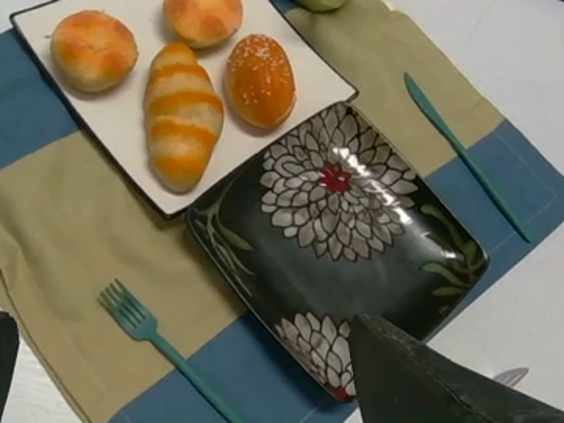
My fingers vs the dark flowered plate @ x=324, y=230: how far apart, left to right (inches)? From here, 4 in right.
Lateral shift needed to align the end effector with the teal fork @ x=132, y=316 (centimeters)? 5 cm left, approximately.
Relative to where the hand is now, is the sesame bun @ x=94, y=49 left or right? Left, I think.
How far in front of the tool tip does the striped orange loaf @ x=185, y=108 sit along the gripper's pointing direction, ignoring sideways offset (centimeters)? The striped orange loaf @ x=185, y=108 is 31 cm ahead.
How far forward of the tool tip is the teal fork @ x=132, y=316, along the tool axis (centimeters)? Roughly 17 cm ahead of the tips.
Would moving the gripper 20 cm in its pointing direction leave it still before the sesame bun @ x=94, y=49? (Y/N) Y
